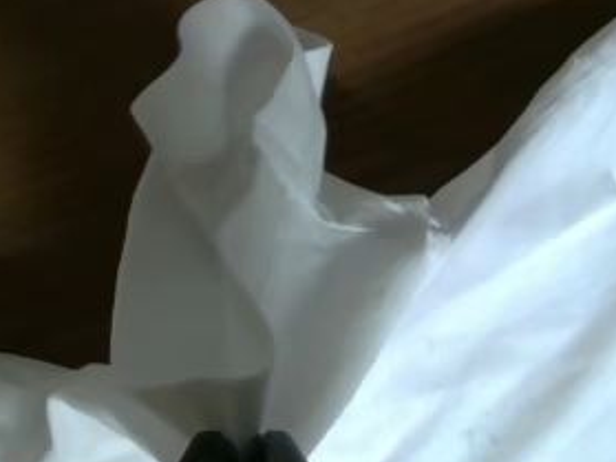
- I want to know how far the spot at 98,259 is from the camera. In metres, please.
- The spot at 98,259 sits about 0.257 metres away.
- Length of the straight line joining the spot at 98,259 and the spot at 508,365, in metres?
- It comes to 0.165 metres.
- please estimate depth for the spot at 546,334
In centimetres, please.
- 29.7 centimetres or so.
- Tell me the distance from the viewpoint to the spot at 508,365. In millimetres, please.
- I'd say 293 millimetres.
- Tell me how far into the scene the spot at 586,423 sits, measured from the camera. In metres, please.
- Looks like 0.301 metres.
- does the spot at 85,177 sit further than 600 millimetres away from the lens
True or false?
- False
